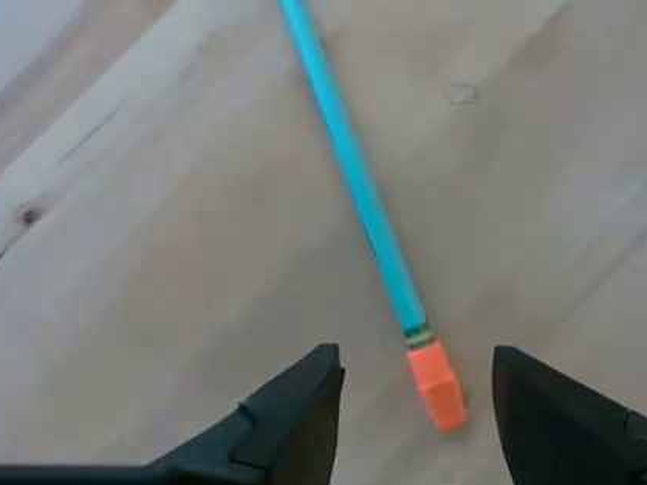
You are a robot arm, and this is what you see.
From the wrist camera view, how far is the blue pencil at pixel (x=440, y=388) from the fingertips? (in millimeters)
That's about 33 millimeters.

